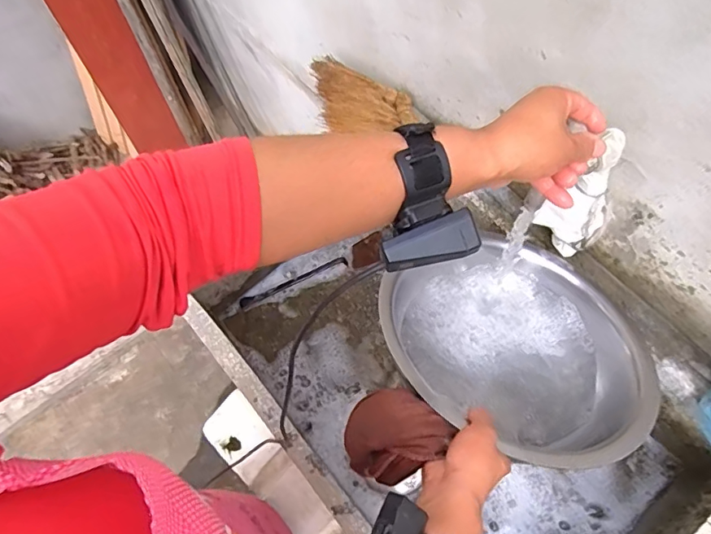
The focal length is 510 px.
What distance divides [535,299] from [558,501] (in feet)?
1.046

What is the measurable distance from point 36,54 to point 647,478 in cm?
177.0

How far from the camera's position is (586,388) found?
0.677 metres

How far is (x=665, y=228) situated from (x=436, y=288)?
0.294 m

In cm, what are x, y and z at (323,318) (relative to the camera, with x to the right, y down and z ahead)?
(-5.9, 9.5, 94.1)

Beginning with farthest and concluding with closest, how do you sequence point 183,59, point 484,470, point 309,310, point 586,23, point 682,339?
point 183,59 > point 309,310 > point 682,339 > point 586,23 > point 484,470

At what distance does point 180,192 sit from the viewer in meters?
0.301

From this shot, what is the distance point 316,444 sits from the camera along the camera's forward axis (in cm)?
84.8

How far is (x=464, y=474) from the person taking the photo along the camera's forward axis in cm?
44.5

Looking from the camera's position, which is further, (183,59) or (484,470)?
(183,59)

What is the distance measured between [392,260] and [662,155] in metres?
0.372

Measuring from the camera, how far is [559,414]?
659 mm

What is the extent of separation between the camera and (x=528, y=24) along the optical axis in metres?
0.586

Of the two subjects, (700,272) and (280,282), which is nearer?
(700,272)

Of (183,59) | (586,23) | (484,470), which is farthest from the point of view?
(183,59)

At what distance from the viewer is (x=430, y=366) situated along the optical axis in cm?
67.9

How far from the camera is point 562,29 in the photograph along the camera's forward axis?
555mm

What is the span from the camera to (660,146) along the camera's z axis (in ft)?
1.780

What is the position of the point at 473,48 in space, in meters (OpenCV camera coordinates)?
(0.163, -0.301, 0.702)

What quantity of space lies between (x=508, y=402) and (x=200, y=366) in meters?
1.059

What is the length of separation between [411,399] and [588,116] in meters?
0.310

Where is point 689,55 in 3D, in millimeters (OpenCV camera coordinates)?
(304, -192, 463)

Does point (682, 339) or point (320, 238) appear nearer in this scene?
point (320, 238)
